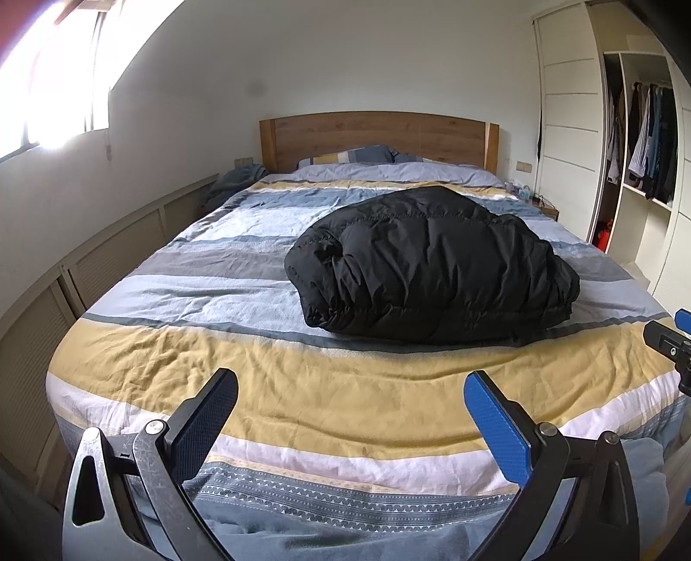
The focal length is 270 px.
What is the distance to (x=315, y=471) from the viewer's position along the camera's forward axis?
0.237 metres

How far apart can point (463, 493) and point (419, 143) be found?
210.8 cm

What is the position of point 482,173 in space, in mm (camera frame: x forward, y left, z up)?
(1550, -922, 851)

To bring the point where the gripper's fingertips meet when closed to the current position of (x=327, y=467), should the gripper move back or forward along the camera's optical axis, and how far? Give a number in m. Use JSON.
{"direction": "forward", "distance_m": 0.111}

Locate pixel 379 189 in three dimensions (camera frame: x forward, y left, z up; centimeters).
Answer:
(133.6, -15.6, 56.9)

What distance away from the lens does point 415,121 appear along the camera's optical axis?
1662 millimetres

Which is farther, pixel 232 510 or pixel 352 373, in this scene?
pixel 352 373

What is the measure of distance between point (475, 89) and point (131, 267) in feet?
8.843

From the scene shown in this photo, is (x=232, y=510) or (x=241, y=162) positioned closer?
(x=232, y=510)

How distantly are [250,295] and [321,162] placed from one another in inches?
62.32

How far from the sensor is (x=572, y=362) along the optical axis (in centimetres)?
32.5

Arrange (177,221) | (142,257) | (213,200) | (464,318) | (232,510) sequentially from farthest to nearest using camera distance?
(213,200) → (177,221) → (142,257) → (464,318) → (232,510)

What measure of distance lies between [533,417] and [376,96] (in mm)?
2129

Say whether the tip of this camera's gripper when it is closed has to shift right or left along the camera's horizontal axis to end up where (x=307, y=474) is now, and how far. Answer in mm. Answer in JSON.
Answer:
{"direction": "left", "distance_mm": 45}

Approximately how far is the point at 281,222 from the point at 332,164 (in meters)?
1.029

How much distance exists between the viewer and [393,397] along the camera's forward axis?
1.045ft

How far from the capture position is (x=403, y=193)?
19.15 inches

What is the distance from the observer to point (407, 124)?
1.678 m

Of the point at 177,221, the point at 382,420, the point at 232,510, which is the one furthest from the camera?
the point at 177,221

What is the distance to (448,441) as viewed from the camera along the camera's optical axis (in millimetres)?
260

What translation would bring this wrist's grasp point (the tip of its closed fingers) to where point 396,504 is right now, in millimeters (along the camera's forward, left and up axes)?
(75, -47, -175)

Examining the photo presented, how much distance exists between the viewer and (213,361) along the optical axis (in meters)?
0.367

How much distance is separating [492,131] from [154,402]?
2439 millimetres

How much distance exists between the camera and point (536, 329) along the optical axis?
0.368m

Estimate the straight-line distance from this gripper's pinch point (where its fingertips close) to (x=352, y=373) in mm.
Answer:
232

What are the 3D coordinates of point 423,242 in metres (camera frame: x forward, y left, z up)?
(0.360, -0.102, 0.075)

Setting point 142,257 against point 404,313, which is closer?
point 404,313
